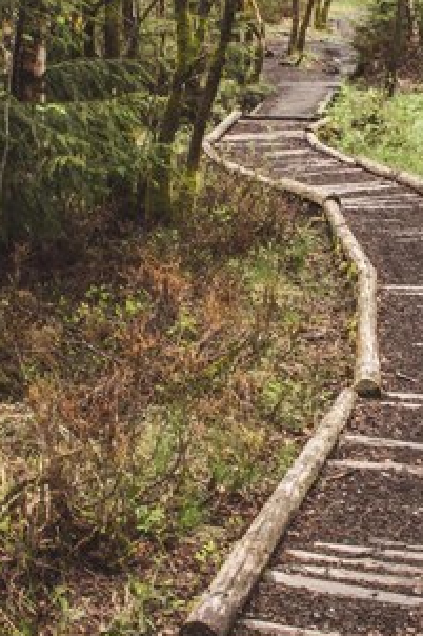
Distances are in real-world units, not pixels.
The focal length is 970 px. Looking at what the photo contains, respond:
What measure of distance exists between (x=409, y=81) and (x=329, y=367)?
16.6 meters

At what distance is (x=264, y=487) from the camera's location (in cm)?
663

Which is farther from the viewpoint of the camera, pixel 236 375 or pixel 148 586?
pixel 236 375

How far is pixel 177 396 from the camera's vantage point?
7.71 m

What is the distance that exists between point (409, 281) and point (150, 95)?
3.62 metres

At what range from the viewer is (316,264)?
1160cm

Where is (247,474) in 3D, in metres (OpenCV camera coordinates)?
(0.25, 1.05, 6.63)

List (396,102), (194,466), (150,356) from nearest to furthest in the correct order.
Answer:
(194,466) → (150,356) → (396,102)

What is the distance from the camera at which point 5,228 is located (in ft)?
30.5

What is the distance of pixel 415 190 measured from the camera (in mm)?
14468

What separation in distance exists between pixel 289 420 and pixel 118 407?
137 centimetres

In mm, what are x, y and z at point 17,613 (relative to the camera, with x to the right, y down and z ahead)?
(-980, 1501, 5171)

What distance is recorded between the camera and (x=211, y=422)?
7336 millimetres

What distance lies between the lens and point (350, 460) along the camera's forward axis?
7.03m

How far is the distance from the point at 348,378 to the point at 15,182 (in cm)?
349

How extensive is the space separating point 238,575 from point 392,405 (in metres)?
2.86

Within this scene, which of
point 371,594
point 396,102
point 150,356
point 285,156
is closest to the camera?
point 371,594

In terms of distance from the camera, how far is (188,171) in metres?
11.7

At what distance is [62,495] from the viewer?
5.59 metres

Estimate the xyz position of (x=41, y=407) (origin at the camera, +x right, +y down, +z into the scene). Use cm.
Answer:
(-113, 59, 661)

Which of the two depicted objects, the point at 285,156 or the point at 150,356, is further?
the point at 285,156

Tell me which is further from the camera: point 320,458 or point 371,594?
point 320,458

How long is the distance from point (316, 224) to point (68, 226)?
4.21 meters
